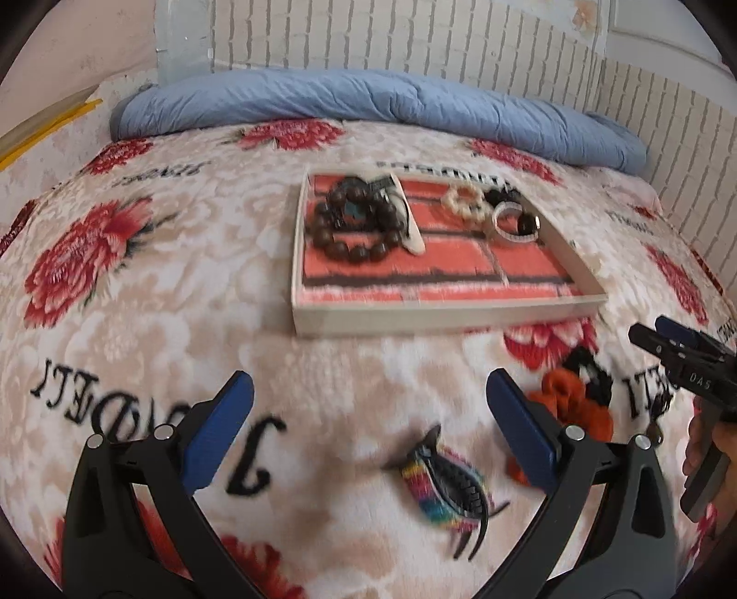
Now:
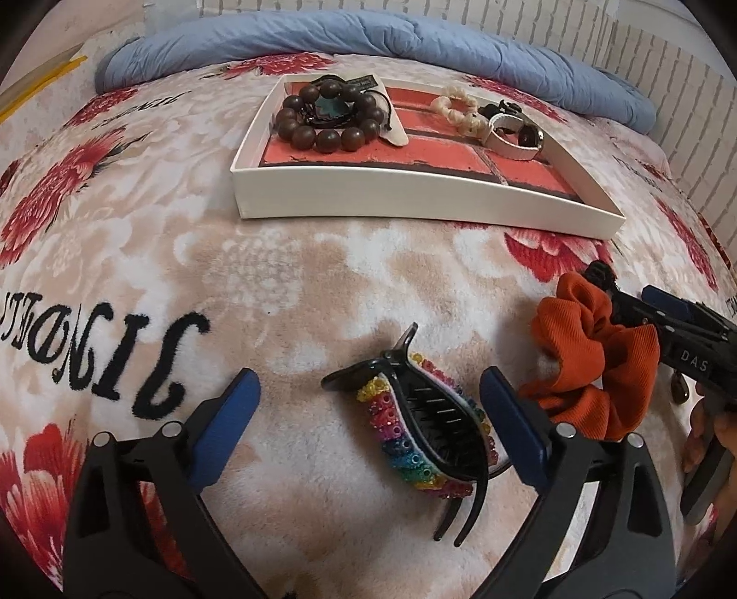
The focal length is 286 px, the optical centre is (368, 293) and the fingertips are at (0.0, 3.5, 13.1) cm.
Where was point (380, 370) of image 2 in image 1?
[419, 458]
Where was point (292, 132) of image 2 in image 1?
[326, 244]
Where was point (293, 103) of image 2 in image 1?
[323, 211]
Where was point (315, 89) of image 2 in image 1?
[342, 194]
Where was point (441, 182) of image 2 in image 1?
[455, 309]
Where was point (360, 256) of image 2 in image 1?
[394, 368]
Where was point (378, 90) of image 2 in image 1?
[395, 191]
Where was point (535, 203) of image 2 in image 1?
[528, 310]
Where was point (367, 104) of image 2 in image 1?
[389, 214]
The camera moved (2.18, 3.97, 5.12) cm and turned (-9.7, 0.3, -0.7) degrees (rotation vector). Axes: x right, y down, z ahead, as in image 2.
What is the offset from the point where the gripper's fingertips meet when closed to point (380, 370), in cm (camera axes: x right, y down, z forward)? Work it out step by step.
Match in image 1: (419, 458)
Lens distortion: too large to triangulate
Estimated depth: about 9.7 cm
Right of the camera = (x - centre x) * depth / focal length = (380 - 368) * 9.7 / 286 = 0.4 cm
Down from the camera = (y - centre y) * depth / focal length = (370 - 293) * 9.7 / 286 = 2.6 cm
Offset = (right, down, depth) - fingertips = (0.4, 2.6, 9.7) - (0.0, 3.5, 13.1) = (0.4, -0.9, -3.4) cm
If I closed now, would that point be between the fingertips? maybe
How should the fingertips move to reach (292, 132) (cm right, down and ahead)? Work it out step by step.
Match in image 1: (326, 244)
Lens distortion: too large to triangulate
Estimated depth: about 19.6 cm
Right of the camera: about -6.1 cm
Down from the camera: about -12.9 cm
Offset = (right, down, depth) - fingertips = (-6.1, -12.9, 19.6) - (0.0, 3.5, 13.1) = (-6.1, -16.4, 6.5) cm
If I closed now, would that point be between the fingertips? no
